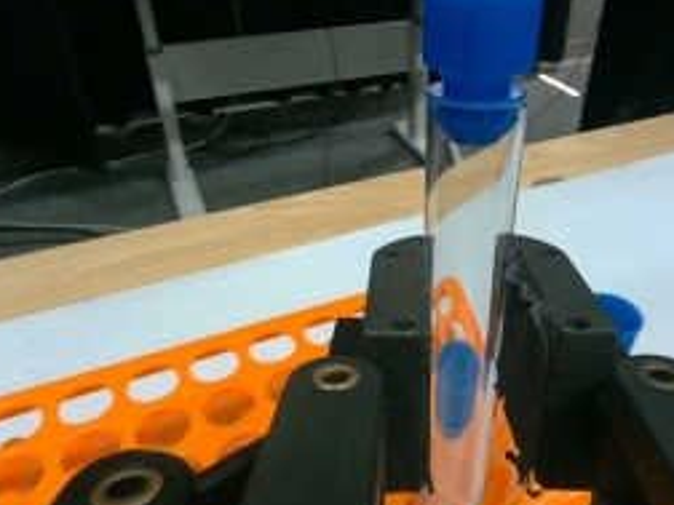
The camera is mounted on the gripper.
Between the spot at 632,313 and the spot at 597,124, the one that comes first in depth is the spot at 632,313.
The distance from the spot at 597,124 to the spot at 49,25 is 53 inches.
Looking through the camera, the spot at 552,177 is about 19 inches away.
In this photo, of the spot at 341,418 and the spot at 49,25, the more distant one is the spot at 49,25.
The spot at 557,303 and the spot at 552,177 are 17 inches apart.
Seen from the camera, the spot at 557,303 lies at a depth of 3 inches.
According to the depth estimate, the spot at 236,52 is 64 inches from the camera.
